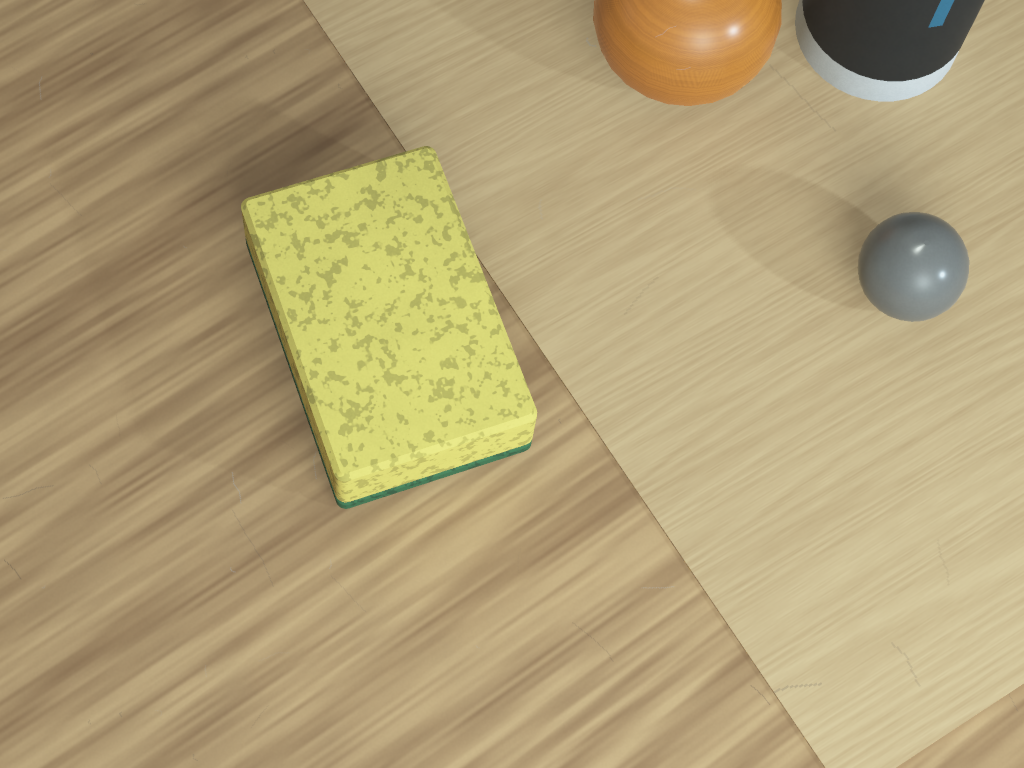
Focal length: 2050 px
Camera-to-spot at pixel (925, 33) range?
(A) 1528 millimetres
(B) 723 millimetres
(B) 723 millimetres
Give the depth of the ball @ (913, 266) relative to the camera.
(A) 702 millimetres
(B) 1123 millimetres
(A) 702 millimetres
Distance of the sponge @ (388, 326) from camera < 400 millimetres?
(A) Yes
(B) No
(B) No
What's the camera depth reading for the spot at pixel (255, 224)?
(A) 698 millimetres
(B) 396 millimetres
(A) 698 millimetres
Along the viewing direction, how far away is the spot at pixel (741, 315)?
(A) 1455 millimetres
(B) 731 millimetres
(B) 731 millimetres
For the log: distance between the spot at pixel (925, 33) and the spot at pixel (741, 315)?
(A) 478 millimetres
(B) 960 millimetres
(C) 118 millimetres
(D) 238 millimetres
(C) 118 millimetres
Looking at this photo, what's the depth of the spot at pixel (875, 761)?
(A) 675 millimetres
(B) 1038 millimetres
(A) 675 millimetres
